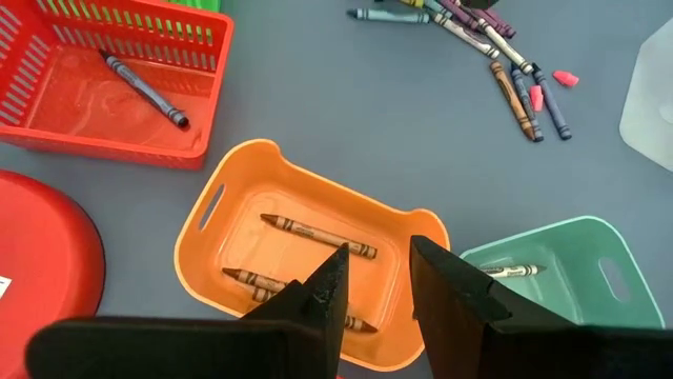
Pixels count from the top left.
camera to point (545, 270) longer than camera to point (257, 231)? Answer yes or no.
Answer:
Yes
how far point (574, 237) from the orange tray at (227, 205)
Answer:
27.0 centimeters
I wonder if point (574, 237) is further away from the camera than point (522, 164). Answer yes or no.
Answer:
No
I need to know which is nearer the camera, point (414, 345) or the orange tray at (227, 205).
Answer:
Point (414, 345)
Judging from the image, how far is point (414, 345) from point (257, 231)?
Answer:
13.3 centimeters
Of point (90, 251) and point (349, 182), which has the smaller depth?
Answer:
Point (90, 251)
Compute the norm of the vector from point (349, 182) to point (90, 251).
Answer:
18.7 centimeters
